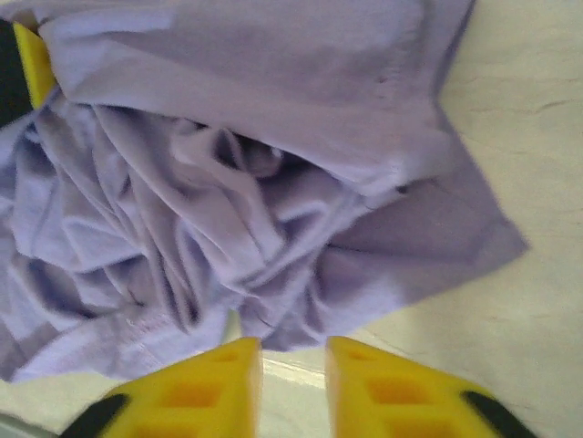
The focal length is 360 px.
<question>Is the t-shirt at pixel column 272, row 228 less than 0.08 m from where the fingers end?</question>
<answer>yes</answer>
